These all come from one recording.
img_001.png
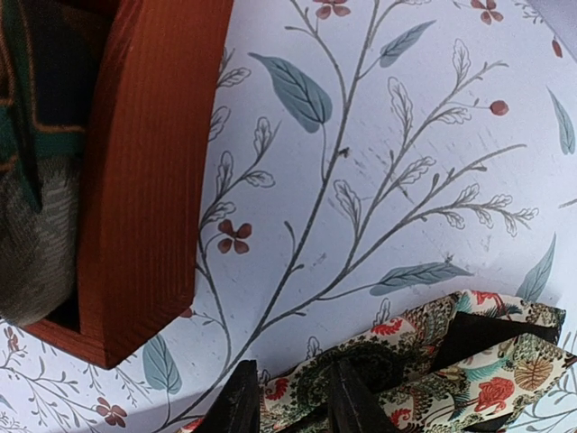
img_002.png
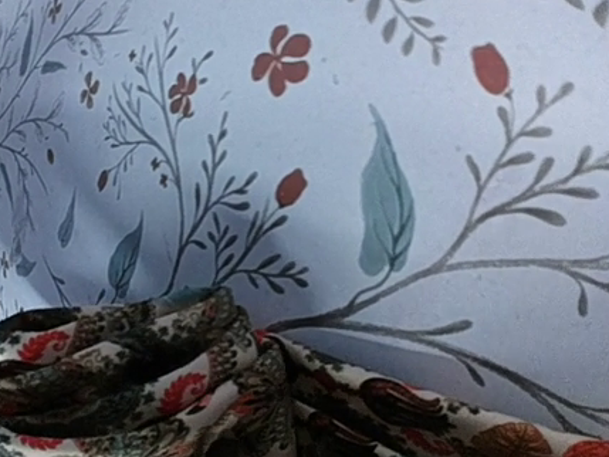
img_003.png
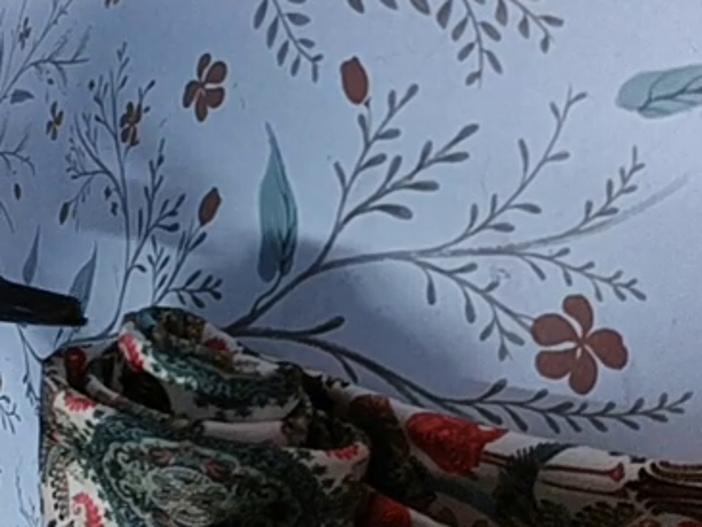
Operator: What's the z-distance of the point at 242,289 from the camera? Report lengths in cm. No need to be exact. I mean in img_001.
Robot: approximately 10 cm
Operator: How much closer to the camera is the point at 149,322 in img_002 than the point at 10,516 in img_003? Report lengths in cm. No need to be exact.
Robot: 16 cm
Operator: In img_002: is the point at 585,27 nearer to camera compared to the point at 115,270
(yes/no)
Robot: yes
